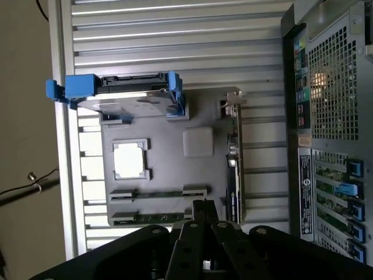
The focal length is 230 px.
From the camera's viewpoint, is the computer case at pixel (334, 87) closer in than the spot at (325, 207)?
Yes.

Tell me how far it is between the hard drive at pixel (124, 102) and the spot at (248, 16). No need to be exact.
About 25 centimeters.

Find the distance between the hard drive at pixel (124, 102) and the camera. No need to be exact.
About 23 centimeters.

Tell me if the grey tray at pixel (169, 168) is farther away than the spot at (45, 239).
No.

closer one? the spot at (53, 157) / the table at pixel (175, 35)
The table at pixel (175, 35).

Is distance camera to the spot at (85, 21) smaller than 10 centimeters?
No.

